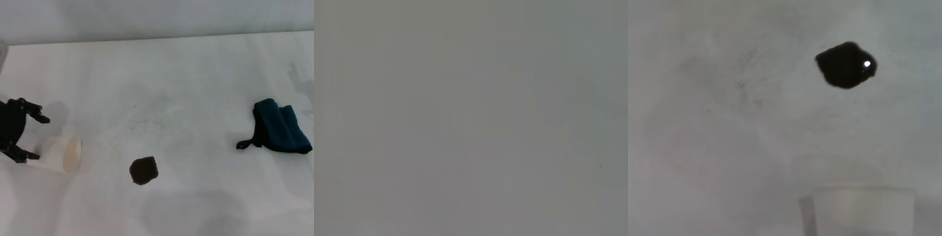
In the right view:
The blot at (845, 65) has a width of 5cm.
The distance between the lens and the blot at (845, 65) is 33cm.
